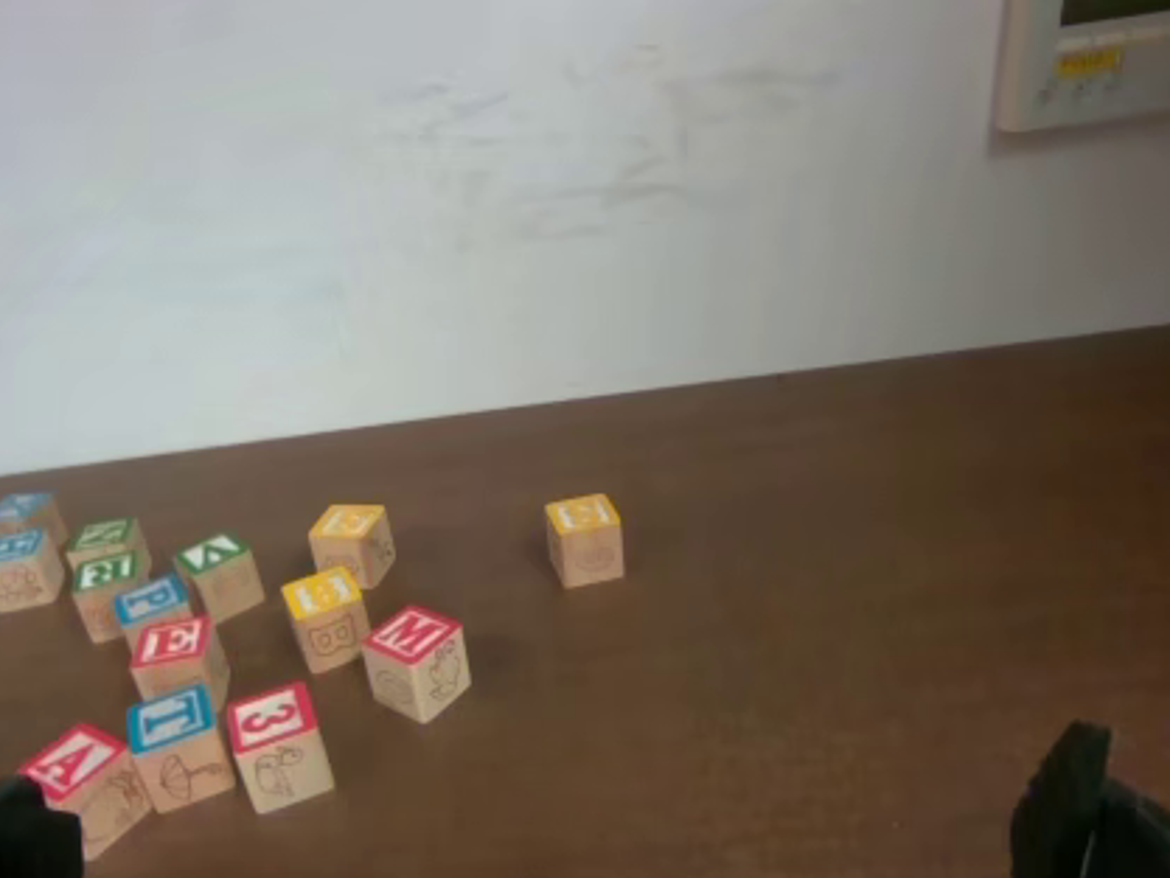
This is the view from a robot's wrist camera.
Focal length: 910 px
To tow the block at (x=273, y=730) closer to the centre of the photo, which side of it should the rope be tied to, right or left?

Right

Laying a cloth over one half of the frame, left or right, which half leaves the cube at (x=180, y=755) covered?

Left

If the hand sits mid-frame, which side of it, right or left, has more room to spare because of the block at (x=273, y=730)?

Right

